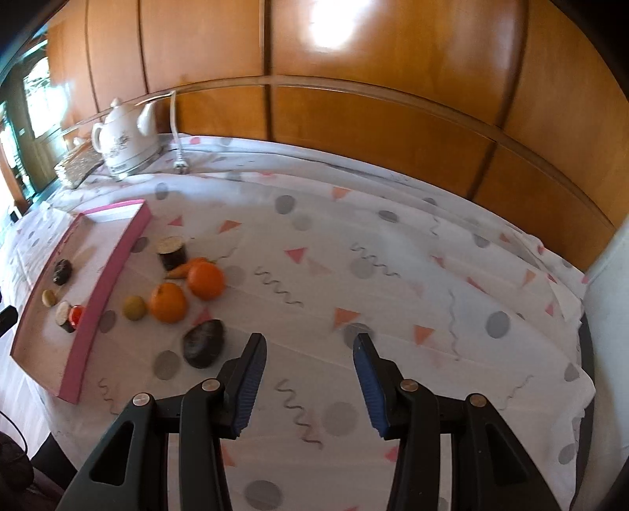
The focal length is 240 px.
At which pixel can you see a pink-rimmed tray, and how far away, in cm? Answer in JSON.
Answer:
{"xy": [114, 259], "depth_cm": 23.2}

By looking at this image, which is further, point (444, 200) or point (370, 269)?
point (444, 200)

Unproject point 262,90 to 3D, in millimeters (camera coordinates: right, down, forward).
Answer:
(-85, -336, 342)

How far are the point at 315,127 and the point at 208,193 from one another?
21.6 cm

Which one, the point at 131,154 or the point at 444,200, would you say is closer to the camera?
the point at 444,200

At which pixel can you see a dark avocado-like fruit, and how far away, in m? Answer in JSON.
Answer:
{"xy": [204, 342], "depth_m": 0.180}

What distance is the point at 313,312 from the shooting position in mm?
239

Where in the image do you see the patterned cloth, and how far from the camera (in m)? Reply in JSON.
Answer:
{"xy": [393, 275], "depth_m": 0.271}

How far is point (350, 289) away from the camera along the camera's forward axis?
258 mm

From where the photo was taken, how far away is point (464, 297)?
227 millimetres

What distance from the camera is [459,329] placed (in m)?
0.226

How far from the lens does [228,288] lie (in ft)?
0.823

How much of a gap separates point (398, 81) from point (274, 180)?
246 mm

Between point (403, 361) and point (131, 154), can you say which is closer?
point (403, 361)

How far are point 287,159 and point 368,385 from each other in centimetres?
38.8

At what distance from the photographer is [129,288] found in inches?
9.33

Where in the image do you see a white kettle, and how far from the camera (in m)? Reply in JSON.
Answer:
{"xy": [125, 137], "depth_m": 0.350}

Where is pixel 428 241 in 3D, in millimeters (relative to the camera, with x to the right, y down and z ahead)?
(154, -43, 284)

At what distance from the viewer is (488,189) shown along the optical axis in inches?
12.26

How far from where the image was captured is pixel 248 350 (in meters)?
0.098

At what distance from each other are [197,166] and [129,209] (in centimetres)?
16.9
